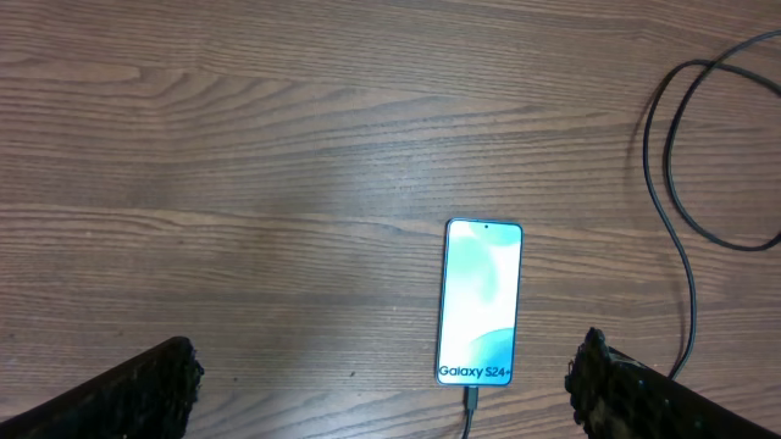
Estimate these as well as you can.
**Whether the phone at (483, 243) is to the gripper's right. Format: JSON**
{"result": true}

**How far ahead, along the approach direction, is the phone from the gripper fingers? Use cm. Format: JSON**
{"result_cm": 25.9}

